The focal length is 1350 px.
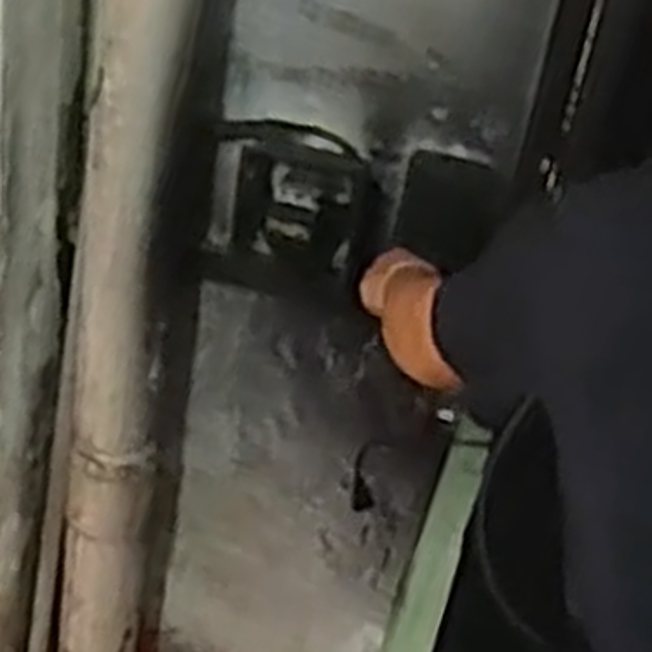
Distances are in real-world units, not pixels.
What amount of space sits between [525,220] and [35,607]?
3.530 ft

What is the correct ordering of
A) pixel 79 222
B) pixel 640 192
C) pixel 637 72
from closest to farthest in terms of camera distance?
pixel 640 192
pixel 637 72
pixel 79 222

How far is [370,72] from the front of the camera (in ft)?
4.79

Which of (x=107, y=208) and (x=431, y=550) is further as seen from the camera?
(x=107, y=208)

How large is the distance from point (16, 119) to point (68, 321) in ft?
1.02

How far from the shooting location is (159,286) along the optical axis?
1523mm

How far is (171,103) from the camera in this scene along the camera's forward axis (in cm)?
139.8

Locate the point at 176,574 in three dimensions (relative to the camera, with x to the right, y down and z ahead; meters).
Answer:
(-0.208, 0.348, 1.865)

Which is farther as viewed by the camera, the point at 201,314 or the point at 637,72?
the point at 201,314

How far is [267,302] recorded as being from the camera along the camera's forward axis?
160.2 cm

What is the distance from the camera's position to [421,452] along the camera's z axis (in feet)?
5.37

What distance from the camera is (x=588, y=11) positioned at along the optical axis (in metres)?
1.35

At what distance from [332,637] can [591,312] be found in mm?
943

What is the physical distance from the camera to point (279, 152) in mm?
1509

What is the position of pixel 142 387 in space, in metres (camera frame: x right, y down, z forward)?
(-0.216, 0.073, 1.576)

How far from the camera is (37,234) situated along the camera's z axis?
1.52 metres

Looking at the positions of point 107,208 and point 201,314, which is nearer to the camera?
point 107,208

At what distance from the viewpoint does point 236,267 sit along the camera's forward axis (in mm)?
1573

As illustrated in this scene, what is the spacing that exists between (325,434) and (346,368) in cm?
10.6

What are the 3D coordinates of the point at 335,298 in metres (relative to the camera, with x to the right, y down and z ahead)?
(0.010, -0.030, 1.553)

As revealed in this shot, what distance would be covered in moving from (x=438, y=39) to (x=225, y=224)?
0.32 meters

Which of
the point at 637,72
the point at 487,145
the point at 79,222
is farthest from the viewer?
the point at 79,222

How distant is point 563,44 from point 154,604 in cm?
96.3
